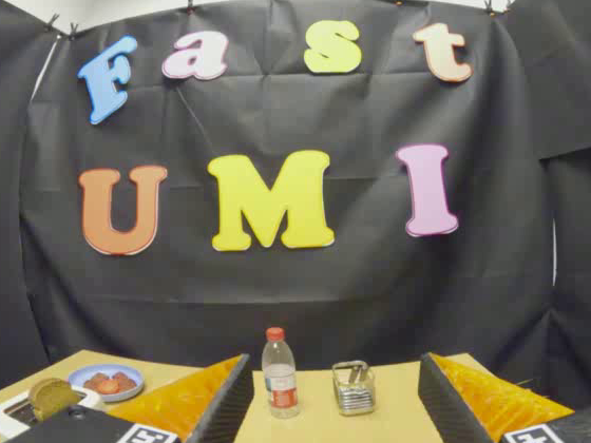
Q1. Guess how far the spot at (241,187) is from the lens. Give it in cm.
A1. 98.8 cm

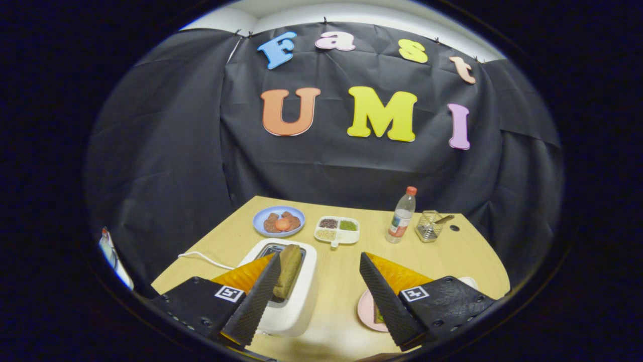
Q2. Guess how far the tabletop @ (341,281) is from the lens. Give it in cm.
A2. 35.0 cm

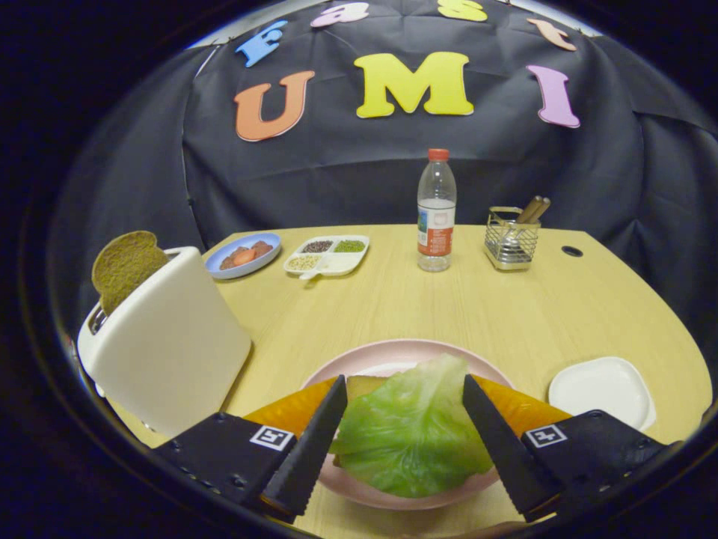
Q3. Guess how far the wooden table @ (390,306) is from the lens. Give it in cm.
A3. 34.7 cm

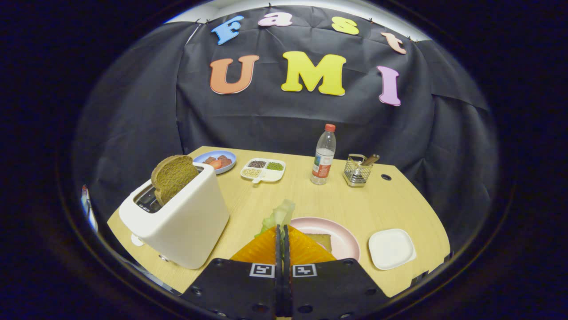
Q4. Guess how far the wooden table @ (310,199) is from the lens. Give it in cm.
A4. 42.8 cm

